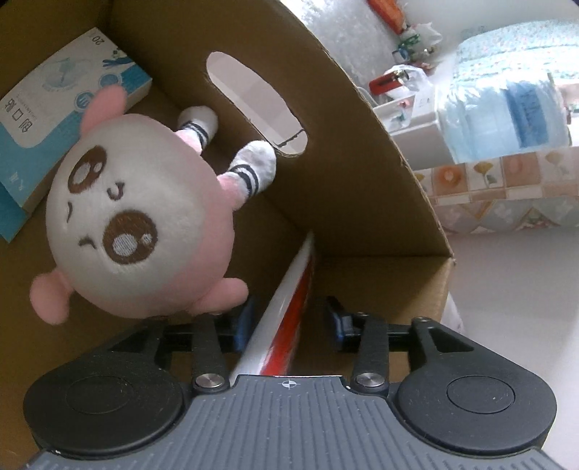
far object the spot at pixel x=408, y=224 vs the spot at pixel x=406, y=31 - The spot at pixel x=406, y=31
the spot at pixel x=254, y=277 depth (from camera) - 187 mm
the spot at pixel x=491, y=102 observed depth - 514 mm
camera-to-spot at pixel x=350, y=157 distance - 133 mm
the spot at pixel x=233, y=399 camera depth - 54 mm
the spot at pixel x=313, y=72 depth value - 103 mm
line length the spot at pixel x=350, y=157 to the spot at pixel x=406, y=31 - 2047 mm
